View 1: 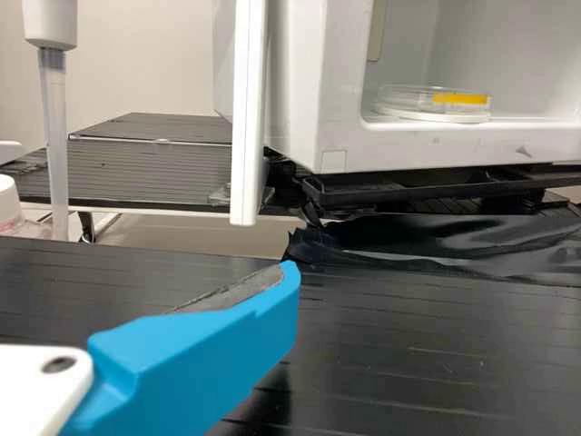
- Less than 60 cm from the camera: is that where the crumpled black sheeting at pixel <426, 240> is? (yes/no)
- yes
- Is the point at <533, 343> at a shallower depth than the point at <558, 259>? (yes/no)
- yes
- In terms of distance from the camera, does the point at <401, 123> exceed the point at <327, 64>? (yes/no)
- yes
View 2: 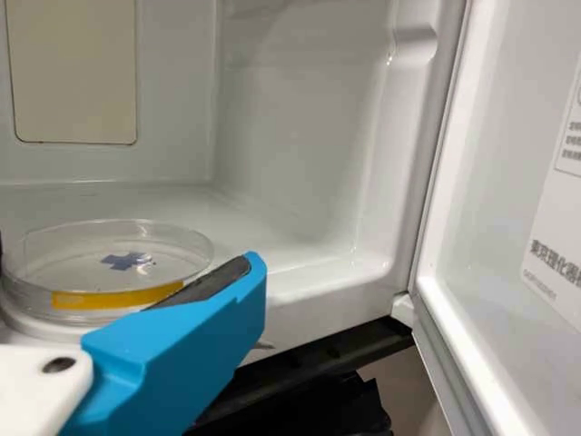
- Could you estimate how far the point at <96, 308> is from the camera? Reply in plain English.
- The distance between the lens and the point at <96, 308> is 15.3 cm.
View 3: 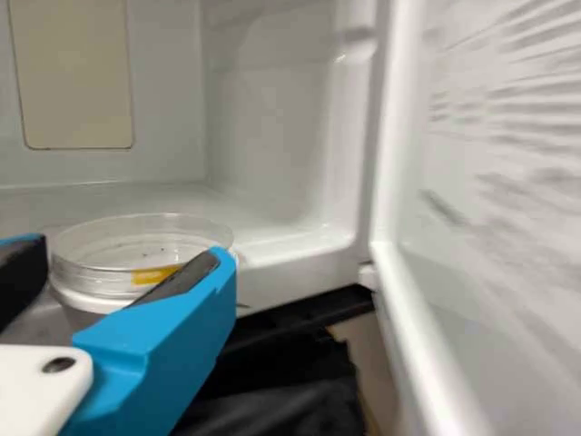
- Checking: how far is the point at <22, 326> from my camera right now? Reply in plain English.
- Relative to the camera, the point at <22, 326> sits at a depth of 17.8 cm.
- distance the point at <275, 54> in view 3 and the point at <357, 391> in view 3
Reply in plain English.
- The direct distance between the point at <275, 54> in view 3 and the point at <357, 391> in view 3 works out to 27.1 cm.
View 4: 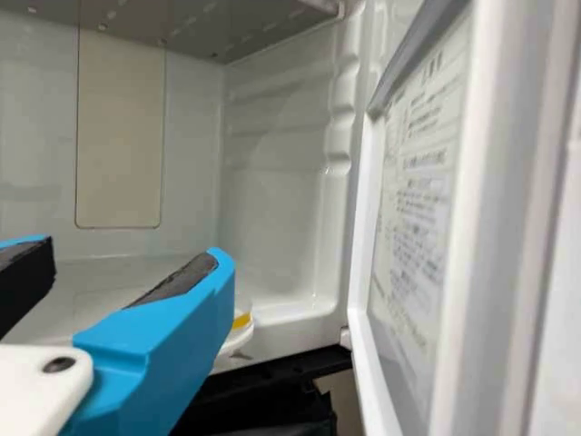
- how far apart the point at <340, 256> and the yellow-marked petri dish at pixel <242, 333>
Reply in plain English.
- The Euclidean distance from the point at <340, 256> to the yellow-marked petri dish at pixel <242, 333> measures 12.1 cm.
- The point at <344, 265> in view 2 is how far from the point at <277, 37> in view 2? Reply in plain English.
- The estimated distance from the point at <344, 265> in view 2 to the point at <277, 37> in view 2 is 20.0 cm.
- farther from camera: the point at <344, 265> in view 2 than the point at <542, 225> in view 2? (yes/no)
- yes
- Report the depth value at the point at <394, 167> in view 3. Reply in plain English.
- The point at <394, 167> in view 3 appears at a camera distance of 24.7 cm.
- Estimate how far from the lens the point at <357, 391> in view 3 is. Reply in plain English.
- The camera's distance to the point at <357, 391> in view 3 comes out to 25.3 cm.
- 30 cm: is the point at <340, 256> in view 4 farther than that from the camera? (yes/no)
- yes
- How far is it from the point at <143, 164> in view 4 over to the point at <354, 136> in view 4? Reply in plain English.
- As the crow flies, the point at <143, 164> in view 4 to the point at <354, 136> in view 4 is 29.0 cm.
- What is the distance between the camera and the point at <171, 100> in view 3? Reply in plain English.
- In camera coordinates, the point at <171, 100> in view 3 has a depth of 45.7 cm.
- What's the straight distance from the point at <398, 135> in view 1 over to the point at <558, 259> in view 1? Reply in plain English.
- A straight line from the point at <398, 135> in view 1 to the point at <558, 259> in view 1 would be 16.3 cm long.
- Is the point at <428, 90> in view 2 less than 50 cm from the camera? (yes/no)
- yes
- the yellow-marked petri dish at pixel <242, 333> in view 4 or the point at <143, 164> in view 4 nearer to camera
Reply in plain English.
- Measured from the camera, the closer of the yellow-marked petri dish at pixel <242, 333> in view 4 and the point at <143, 164> in view 4 is the yellow-marked petri dish at pixel <242, 333> in view 4.
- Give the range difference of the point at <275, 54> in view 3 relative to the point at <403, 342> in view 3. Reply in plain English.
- The range offset of the point at <275, 54> in view 3 beyond the point at <403, 342> in view 3 is 19.1 cm.
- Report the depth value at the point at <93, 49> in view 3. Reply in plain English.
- The point at <93, 49> in view 3 lies at roughly 40.2 cm from the camera.
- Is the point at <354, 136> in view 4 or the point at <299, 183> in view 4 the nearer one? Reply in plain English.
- Of the point at <299, 183> in view 4 and the point at <354, 136> in view 4, the one nearer the lens is the point at <354, 136> in view 4.
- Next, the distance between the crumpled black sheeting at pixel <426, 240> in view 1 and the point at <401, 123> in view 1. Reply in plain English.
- Taking depth into account, the crumpled black sheeting at pixel <426, 240> in view 1 and the point at <401, 123> in view 1 are 10.0 cm apart.
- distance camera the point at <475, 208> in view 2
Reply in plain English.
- The scene depth at the point at <475, 208> in view 2 is 19.3 cm.
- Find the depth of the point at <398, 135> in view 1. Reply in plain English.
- The z-distance from the camera to the point at <398, 135> in view 1 is 30.2 cm.
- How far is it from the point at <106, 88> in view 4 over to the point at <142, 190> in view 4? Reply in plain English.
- The segment joining the point at <106, 88> in view 4 and the point at <142, 190> in view 4 has a length of 12.6 cm.
